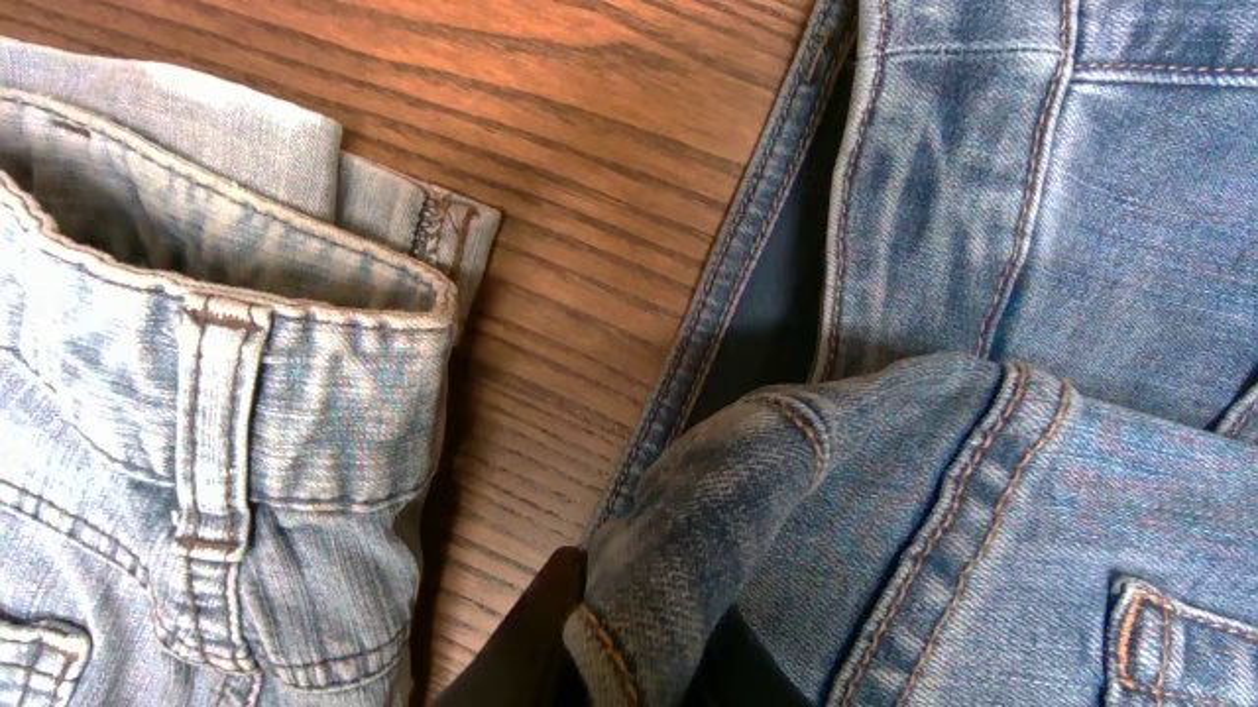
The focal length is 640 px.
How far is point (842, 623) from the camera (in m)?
0.13
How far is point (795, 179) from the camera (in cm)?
14.2
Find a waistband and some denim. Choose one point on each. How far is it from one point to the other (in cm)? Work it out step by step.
Waistband: at (335, 340), depth ≈ 11.0 cm
Denim: at (228, 332), depth ≈ 10.3 cm
Gap across the image ≈ 1.5 cm
Depth gap = 11.0 − 10.3 = 0.7 cm
Straight-line distance = √(gap across the image² + depth gap²) = √(1.5² + 0.7²) = 1.7 cm
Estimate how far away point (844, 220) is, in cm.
13.7
